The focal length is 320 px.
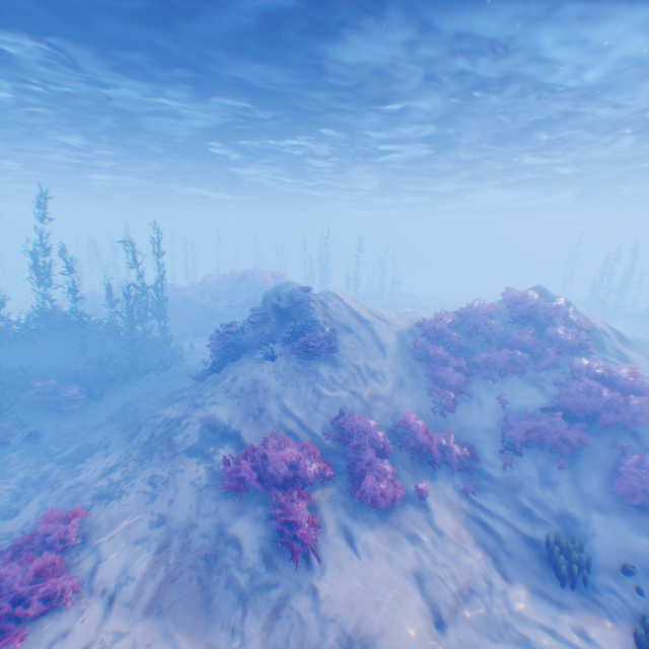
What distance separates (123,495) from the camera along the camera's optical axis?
8.44 metres

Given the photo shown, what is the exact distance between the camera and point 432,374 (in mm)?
11844

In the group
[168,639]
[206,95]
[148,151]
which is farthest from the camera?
[148,151]

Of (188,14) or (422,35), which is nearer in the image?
(188,14)

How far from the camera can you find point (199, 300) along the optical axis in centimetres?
2539

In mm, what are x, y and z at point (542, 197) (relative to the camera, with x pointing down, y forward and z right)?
(-15565, 39688, 26603)

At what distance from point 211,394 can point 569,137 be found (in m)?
23.8

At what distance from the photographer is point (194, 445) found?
9.32 m

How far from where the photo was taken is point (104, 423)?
1250 centimetres

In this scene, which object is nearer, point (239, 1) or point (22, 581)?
point (22, 581)

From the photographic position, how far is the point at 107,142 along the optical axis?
2047cm

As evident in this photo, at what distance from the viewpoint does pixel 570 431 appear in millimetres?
9156

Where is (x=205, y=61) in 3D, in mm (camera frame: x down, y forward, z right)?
(-9351, 11531, -4234)

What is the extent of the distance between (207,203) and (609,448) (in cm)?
5046

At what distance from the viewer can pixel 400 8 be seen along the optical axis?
894cm

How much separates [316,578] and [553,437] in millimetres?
7745

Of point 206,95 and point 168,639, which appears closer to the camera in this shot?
point 168,639

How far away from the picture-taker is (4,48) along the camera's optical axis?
35.6 ft

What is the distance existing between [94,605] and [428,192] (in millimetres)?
40259

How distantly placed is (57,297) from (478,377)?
4981 cm

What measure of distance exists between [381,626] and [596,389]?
9.12 m

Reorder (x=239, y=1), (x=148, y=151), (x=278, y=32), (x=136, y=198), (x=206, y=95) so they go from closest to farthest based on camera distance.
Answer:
(x=239, y=1)
(x=278, y=32)
(x=206, y=95)
(x=148, y=151)
(x=136, y=198)

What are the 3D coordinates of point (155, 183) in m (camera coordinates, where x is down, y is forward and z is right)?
(-14.40, 33.03, -17.19)
